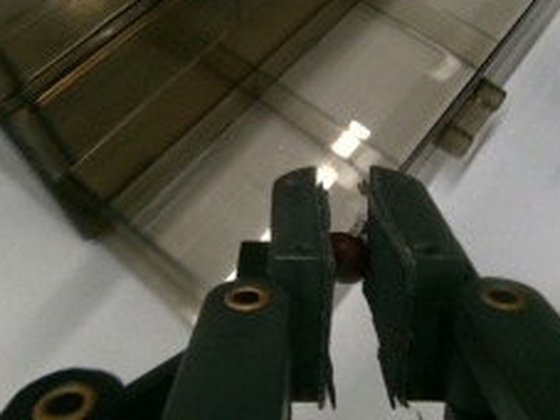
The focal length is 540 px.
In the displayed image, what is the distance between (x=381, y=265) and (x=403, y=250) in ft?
0.038

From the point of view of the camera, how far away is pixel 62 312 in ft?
0.565

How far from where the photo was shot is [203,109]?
0.189 metres

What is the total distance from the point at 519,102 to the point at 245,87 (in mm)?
110

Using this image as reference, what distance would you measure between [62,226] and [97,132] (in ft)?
0.165

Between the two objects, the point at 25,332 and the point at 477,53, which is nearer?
the point at 25,332

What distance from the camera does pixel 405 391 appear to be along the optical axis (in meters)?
0.081

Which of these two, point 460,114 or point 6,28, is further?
point 460,114

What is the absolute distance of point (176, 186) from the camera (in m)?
0.192

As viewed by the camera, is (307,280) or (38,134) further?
(38,134)

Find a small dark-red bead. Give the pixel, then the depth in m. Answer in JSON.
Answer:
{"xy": [349, 253], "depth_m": 0.098}

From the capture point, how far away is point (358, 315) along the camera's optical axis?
0.567 feet

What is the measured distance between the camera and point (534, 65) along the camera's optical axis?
0.220 m

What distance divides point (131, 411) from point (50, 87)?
0.092 meters

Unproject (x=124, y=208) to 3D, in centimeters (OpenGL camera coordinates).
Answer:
(-5.3, 0.1, -18.3)

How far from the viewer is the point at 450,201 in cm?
19.2

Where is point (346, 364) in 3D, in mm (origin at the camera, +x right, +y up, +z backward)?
(21, -47, -166)

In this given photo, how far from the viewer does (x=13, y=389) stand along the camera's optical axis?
0.162 m
